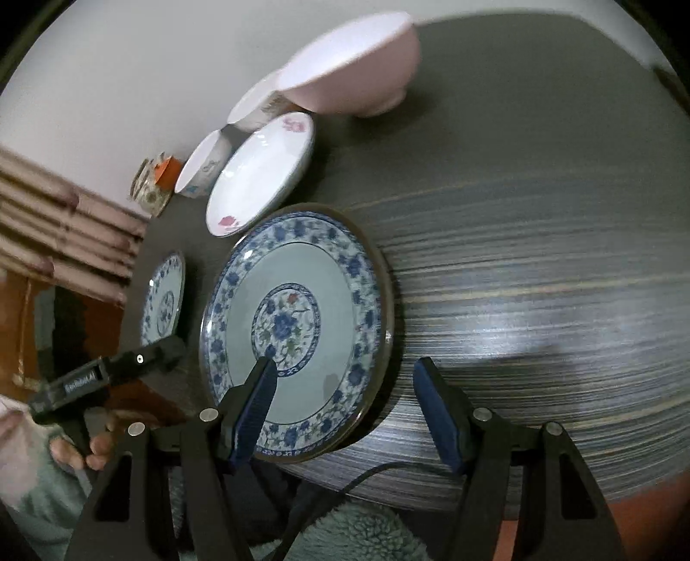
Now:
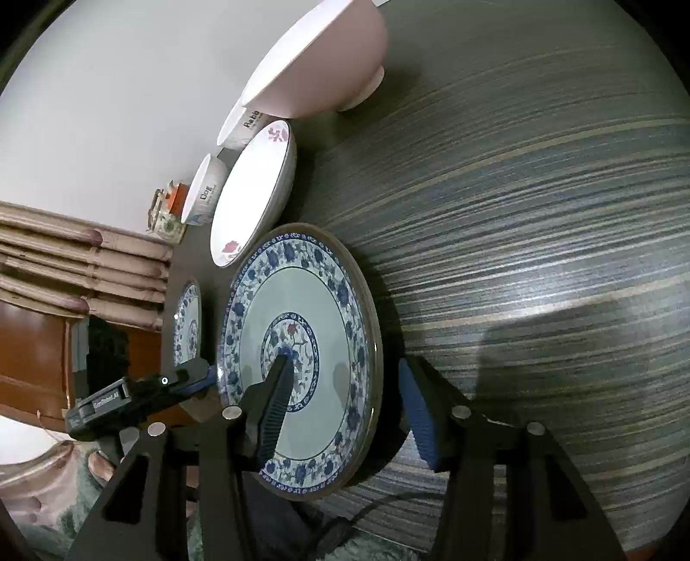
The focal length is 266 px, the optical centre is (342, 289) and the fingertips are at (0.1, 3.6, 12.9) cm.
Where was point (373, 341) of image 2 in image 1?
[386, 306]
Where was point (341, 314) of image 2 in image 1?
[349, 284]
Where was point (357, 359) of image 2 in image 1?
[363, 321]
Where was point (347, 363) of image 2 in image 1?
[351, 327]
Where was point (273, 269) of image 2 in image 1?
[278, 243]
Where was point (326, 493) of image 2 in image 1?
[321, 452]
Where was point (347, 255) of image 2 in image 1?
[366, 233]
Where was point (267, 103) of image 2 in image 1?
[301, 95]
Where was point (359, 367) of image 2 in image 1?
[365, 328]
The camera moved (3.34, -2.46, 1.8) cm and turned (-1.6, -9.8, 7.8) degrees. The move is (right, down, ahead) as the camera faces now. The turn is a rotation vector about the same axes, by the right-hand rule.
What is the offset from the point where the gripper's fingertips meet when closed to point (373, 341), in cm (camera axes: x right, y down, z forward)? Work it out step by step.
In image 1: (386, 306)
Lens distortion: small
Corrected for the turn = (386, 306) rotated by (1.6, 9.8, -7.8) degrees = (436, 290)
Parallax in x = 436 − 373 = 63 px
Pixels from centre = 436 − 342 = 94 px
Depth = (focal length × move right − pixels from centre × move ahead) / parallax = (266 × 3.34 − 94 × 1.8) / 63 = (888.44 − 169.2) / 63 = 719.24 / 63 = 11.4 cm
Right of the camera = (x − centre x) × depth / focal length = (373 − 342) × 11.4 / 266 = 1.3 cm
Down from the camera = (y − centre y) × depth / focal length = (341 − 289) × 11.4 / 266 = 2.2 cm
Offset = (right, down, depth) − fingertips = (1.3, 2.2, 11.4) − (0.1, 3.6, 12.9) = (1.2, -1.4, -1.5) cm
Between the fingers? maybe
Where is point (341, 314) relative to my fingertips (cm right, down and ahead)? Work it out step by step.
In image 1: (349, 284)
Lens distortion: small
Corrected for the turn = (349, 284) rotated by (1.6, 9.8, -7.8) degrees = (394, 272)
Parallax in x = 394 − 341 = 53 px
Pixels from centre = 394 − 342 = 52 px
Depth = (focal length × move right − pixels from centre × move ahead) / parallax = (266 × 3.34 − 52 × 1.8) / 53 = (888.44 − 93.6) / 53 = 794.84 / 53 = 15.0 cm
Right of the camera = (x − centre x) × depth / focal length = (341 − 342) × 15.0 / 266 = -0.1 cm
Down from the camera = (y − centre y) × depth / focal length = (314 − 289) × 15.0 / 266 = 1.4 cm
Offset = (right, down, depth) − fingertips = (-0.1, 1.4, 15.0) − (0.1, 3.6, 12.9) = (-0.2, -2.2, 2.1) cm
Between the fingers? no
